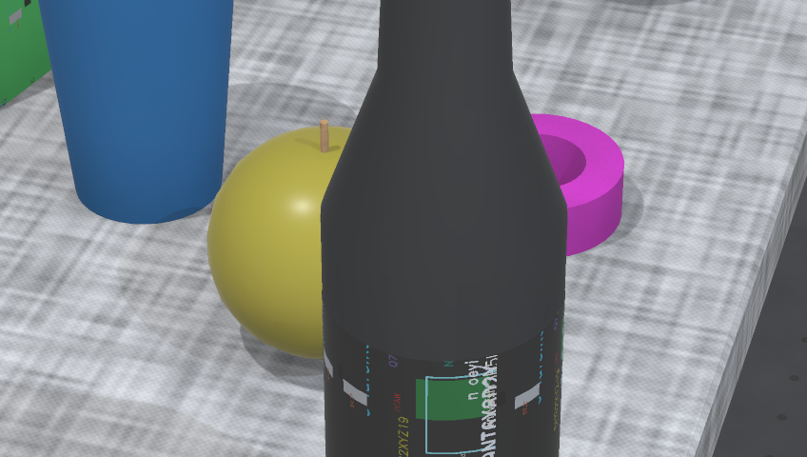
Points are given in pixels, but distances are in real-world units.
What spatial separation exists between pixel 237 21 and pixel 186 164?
12.8cm

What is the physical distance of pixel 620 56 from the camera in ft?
3.28

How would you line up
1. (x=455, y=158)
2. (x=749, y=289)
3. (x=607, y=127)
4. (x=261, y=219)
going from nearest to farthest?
(x=455, y=158) < (x=261, y=219) < (x=749, y=289) < (x=607, y=127)

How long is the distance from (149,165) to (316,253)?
0.349ft

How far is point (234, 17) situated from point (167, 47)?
153 mm

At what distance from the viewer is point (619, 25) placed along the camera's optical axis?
1.02m

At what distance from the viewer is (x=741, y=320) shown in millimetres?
877

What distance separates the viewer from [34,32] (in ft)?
3.20

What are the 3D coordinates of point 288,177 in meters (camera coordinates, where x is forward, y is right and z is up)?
(0.822, -0.034, 0.015)

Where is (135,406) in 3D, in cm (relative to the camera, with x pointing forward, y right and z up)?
(83.8, -8.0, -5.3)

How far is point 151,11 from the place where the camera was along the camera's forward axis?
0.86 metres

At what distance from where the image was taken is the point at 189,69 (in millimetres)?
882

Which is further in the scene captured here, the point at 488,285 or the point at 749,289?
the point at 749,289

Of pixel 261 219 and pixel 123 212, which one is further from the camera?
pixel 123 212

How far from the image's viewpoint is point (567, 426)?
2.722 feet

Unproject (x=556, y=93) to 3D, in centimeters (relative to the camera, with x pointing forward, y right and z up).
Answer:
(98.0, 5.3, 4.7)

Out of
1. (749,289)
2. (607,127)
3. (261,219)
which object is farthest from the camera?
(607,127)

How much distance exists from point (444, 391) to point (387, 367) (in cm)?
1.5

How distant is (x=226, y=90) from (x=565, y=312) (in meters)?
0.13

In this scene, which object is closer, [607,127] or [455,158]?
[455,158]

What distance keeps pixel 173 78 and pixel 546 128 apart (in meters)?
0.13

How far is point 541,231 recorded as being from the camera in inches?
26.08

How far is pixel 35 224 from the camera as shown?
91.6 centimetres
